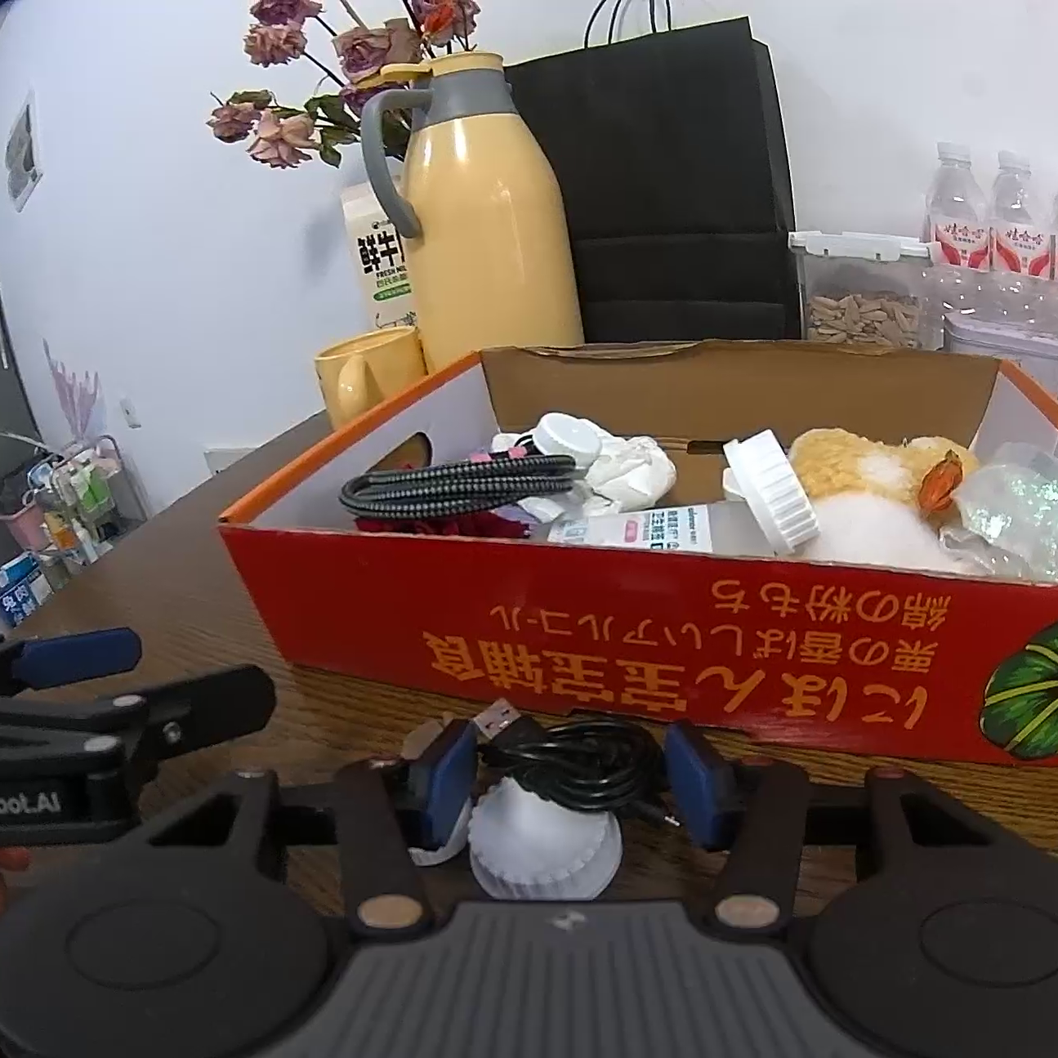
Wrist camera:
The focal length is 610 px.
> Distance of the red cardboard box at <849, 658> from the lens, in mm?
144 mm
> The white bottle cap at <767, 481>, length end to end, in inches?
1.4 in
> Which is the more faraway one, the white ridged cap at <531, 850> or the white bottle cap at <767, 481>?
the white bottle cap
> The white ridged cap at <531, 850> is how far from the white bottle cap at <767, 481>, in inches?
4.8 in
